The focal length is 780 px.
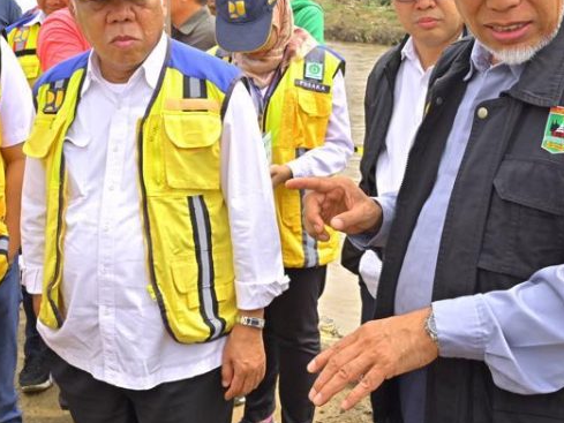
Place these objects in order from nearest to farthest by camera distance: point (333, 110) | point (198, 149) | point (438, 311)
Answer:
1. point (438, 311)
2. point (198, 149)
3. point (333, 110)

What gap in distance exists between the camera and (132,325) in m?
2.22

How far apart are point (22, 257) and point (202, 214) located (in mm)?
674

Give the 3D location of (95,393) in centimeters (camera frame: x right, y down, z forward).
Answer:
(-55, 53, 234)

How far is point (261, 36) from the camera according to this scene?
312 centimetres

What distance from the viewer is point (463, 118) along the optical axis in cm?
179

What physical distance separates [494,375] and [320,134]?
6.07 ft

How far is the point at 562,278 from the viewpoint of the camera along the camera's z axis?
1.45 meters

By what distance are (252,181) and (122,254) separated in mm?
417

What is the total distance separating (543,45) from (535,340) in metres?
0.61

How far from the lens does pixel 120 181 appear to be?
2208 mm

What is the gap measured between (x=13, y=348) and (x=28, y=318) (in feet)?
4.92

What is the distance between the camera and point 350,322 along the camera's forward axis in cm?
652

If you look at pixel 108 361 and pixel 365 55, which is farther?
pixel 365 55

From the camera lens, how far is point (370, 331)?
1568 mm

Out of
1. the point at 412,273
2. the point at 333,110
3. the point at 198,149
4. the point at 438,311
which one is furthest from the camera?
the point at 333,110

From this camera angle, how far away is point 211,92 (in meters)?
2.27

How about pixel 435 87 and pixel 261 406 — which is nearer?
pixel 435 87

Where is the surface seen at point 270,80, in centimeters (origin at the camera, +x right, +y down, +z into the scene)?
(-5, -55, 328)

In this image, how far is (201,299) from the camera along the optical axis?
227 centimetres

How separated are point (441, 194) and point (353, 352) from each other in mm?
417

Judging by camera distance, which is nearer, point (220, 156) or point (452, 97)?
point (452, 97)

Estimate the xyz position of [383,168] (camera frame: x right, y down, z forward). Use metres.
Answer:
(0.35, -0.15, 2.70)
